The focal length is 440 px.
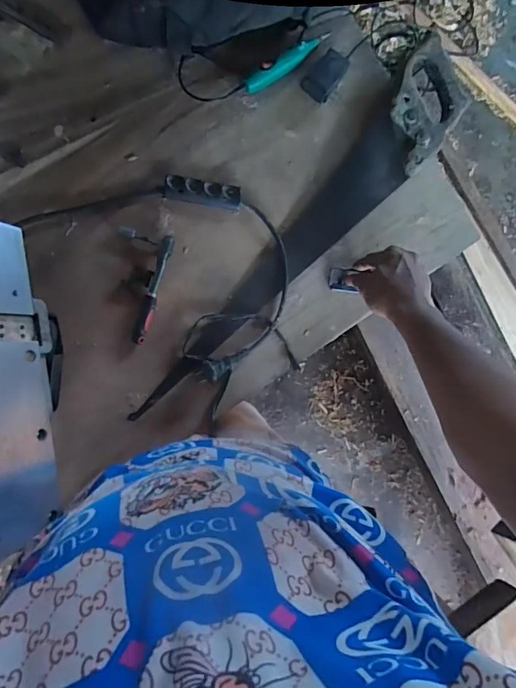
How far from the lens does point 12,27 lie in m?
0.58

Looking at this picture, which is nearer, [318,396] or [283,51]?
[283,51]

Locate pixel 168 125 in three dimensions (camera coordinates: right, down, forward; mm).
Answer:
(-126, -306, 614)

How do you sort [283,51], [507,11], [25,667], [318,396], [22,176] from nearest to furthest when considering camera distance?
1. [25,667]
2. [22,176]
3. [283,51]
4. [318,396]
5. [507,11]

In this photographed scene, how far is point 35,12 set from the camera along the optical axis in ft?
1.93

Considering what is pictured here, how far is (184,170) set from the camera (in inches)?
24.34

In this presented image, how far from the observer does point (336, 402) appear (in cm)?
145.4

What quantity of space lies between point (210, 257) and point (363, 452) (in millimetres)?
1056

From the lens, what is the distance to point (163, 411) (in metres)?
0.60

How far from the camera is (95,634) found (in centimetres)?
24.1

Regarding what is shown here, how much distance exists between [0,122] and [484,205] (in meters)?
1.54

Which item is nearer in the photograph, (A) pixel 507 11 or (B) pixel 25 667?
(B) pixel 25 667

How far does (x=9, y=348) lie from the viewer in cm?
47.3

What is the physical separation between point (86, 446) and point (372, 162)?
0.58m

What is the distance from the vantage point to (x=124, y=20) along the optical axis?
567 mm

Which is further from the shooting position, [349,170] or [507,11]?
[507,11]

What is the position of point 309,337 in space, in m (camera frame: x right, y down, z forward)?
(0.077, -0.010, 0.646)

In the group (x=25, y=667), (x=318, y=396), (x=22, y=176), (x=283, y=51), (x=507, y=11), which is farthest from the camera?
(x=507, y=11)

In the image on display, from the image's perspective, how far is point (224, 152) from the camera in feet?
2.08

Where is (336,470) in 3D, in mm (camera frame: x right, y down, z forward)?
(260, 418, 1446)

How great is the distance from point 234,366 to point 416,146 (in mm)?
435

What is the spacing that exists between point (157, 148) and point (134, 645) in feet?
1.89

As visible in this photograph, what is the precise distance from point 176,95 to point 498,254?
4.538 feet
